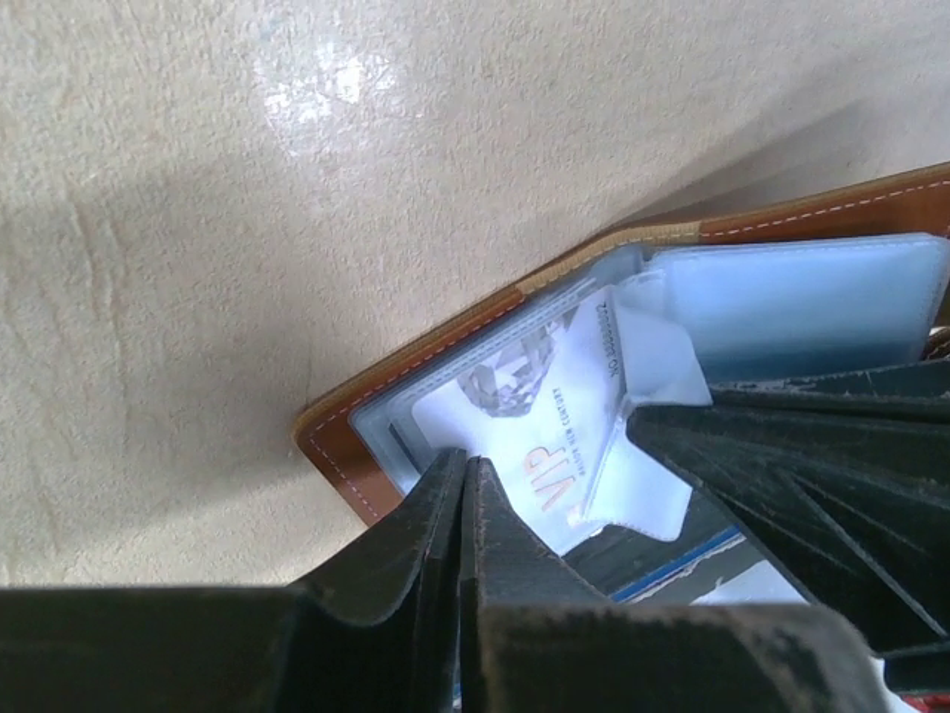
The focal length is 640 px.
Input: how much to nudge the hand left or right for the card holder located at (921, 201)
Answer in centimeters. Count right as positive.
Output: 9.6
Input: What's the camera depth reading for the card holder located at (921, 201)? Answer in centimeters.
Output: 13.2
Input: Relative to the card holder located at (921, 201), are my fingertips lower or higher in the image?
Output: lower
